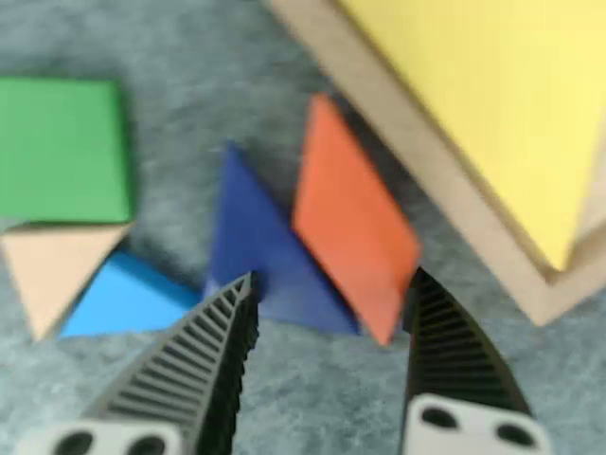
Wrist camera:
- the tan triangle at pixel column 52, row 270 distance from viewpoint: 11.5 cm
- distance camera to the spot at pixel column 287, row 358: 14.1 cm
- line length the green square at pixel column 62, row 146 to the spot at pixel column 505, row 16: 10.8 cm
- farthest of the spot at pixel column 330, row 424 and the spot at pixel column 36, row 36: the spot at pixel column 330, row 424
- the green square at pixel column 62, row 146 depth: 10.5 cm
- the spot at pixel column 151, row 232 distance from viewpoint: 12.2 cm
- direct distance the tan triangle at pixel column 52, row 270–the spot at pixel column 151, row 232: 2.7 cm
